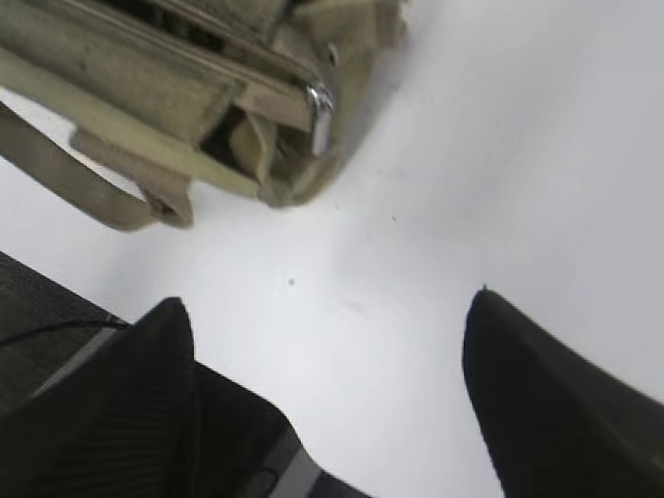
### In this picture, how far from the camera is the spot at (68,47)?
Somewhere near 0.183 metres.

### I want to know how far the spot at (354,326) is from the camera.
About 0.354 metres from the camera.

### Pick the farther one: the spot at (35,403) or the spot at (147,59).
The spot at (147,59) is further away.

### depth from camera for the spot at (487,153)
Somewhere near 0.341 metres.

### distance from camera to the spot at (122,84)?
Roughly 0.181 metres from the viewpoint.

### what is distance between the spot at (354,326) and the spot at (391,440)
Best guess: 0.082 metres.

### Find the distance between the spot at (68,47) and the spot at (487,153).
It comes to 0.253 metres.

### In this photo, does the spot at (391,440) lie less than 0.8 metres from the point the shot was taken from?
yep

